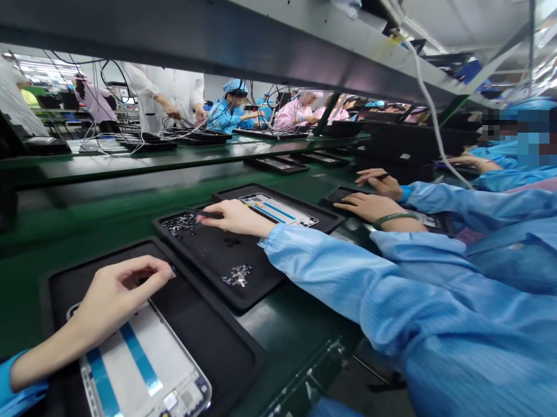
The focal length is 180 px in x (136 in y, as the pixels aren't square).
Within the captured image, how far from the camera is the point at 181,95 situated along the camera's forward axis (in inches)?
45.08

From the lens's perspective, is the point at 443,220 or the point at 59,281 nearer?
the point at 59,281

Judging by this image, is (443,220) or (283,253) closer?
(283,253)

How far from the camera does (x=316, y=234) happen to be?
27.5 cm

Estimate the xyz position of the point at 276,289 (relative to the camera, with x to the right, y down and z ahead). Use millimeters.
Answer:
(-6, 149, 270)

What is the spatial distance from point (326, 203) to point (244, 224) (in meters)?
0.32

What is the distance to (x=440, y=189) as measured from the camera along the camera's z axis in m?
0.60

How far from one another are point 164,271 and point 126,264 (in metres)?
0.04

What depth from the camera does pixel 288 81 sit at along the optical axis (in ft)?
3.74

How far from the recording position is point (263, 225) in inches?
11.34

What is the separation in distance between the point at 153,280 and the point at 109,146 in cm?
110.4

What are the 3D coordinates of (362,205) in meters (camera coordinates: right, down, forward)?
(0.178, -0.010, 0.510)

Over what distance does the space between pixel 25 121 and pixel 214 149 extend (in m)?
1.13

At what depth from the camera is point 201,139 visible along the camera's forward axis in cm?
96.5

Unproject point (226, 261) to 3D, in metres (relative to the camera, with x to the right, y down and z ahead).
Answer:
(-0.077, 0.107, 0.271)

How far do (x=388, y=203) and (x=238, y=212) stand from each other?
346 mm

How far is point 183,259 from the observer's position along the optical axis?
0.24 m

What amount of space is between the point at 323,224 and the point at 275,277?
182mm

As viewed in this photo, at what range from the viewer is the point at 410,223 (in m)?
0.43

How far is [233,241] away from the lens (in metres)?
0.31
